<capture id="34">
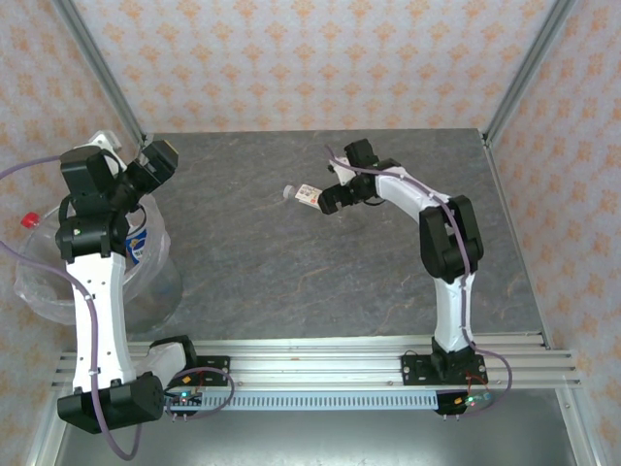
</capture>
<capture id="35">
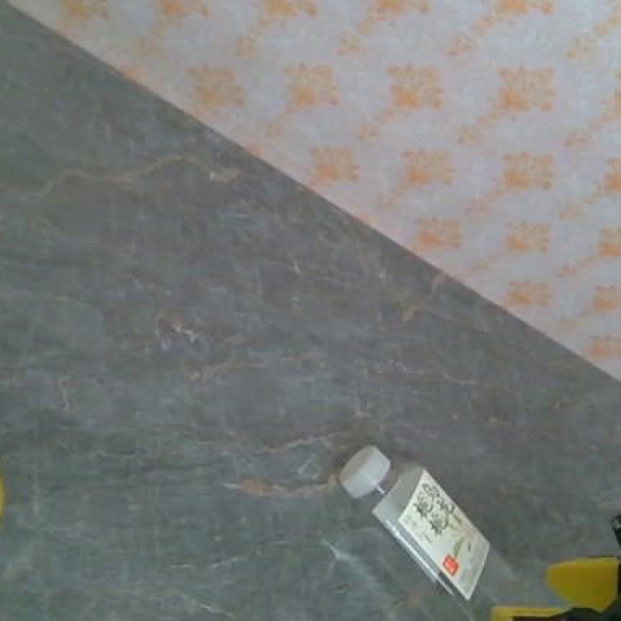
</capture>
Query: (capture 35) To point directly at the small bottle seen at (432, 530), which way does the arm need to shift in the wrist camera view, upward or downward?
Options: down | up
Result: down
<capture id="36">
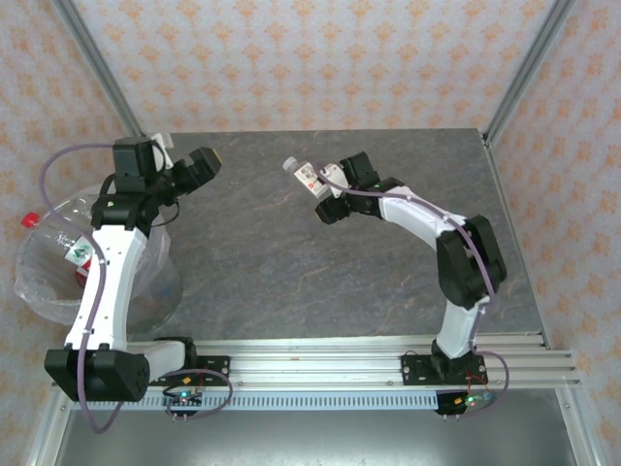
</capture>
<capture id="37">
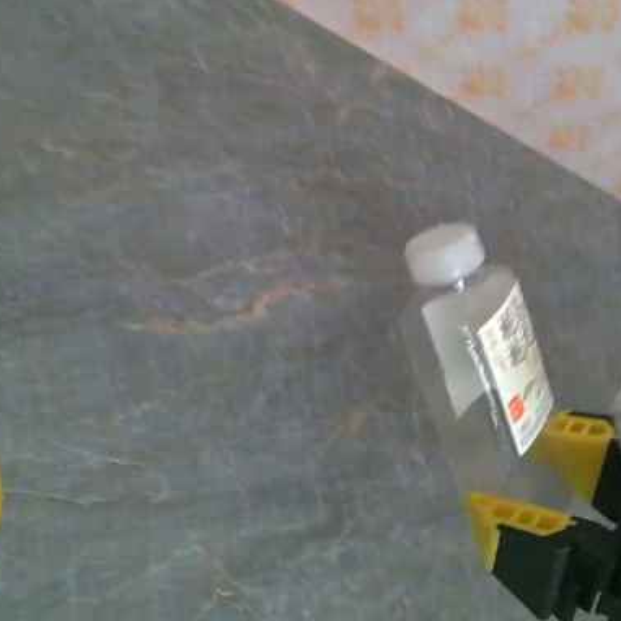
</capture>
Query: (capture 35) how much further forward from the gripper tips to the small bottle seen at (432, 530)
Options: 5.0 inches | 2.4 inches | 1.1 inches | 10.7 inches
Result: 10.7 inches
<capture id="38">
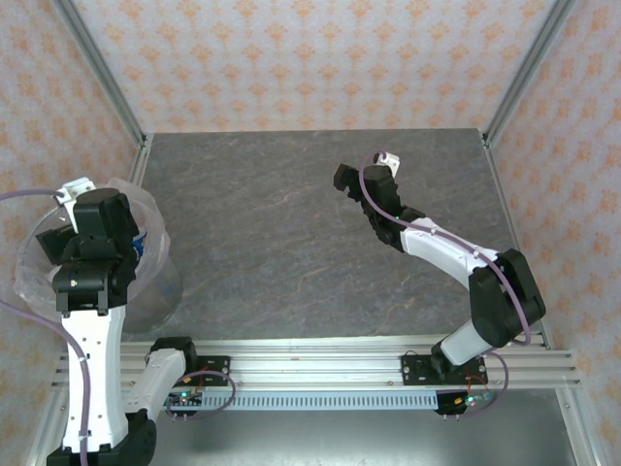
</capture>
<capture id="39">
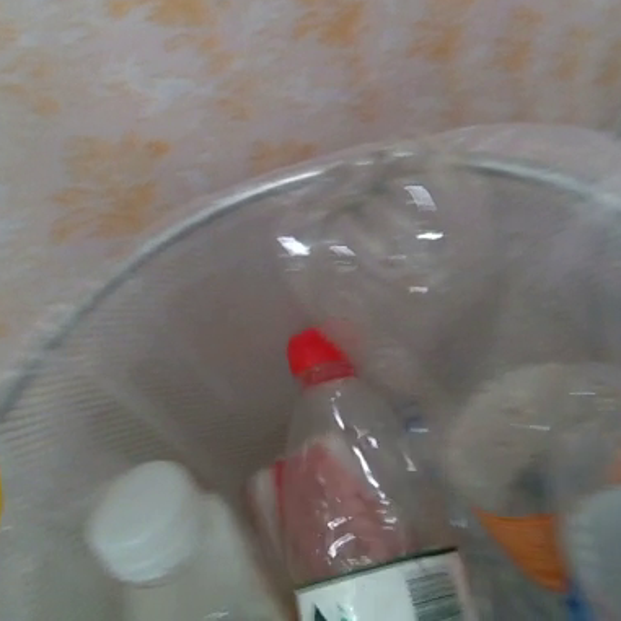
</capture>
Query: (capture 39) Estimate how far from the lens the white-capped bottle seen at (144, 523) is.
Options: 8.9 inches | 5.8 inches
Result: 8.9 inches
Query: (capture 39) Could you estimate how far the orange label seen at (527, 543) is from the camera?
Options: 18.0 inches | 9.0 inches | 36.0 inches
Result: 9.0 inches
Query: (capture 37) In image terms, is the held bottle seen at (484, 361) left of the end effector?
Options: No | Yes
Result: No
